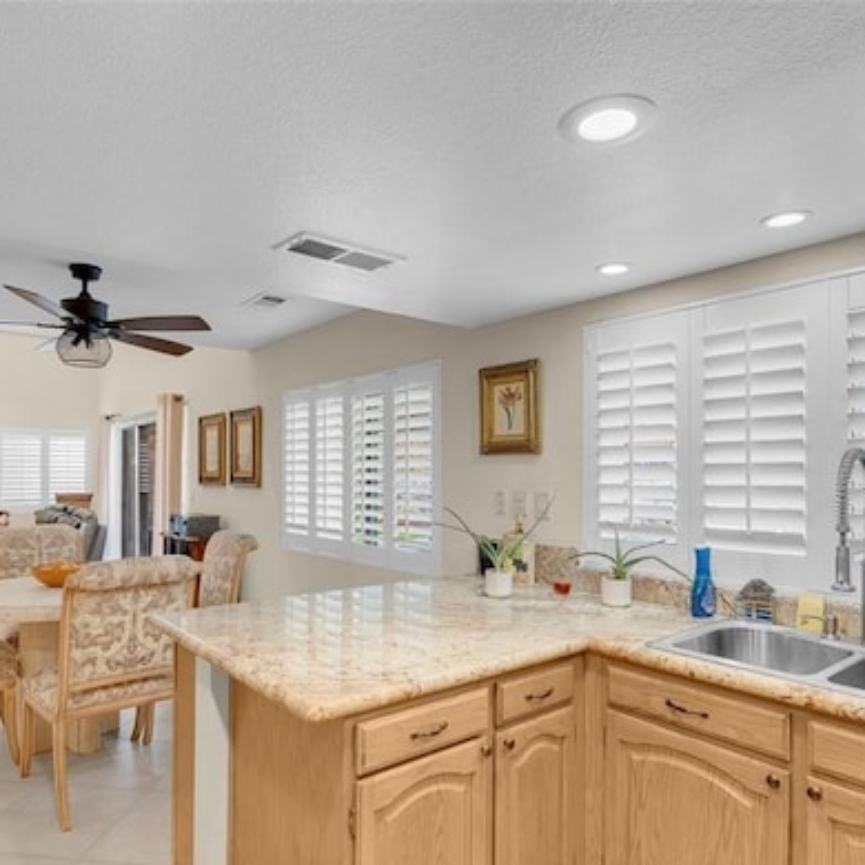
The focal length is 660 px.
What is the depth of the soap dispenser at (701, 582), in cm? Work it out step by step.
Edges: (703, 546), (702, 618)
Real size ≈ 26.1 cm
Size in pixels = √((703 − 702)² + (618 − 546)²) = 72 px
Distance = focal length × real size ÷ size in pixels = 660 × 26.1 ÷ 72 = 239.2 cm
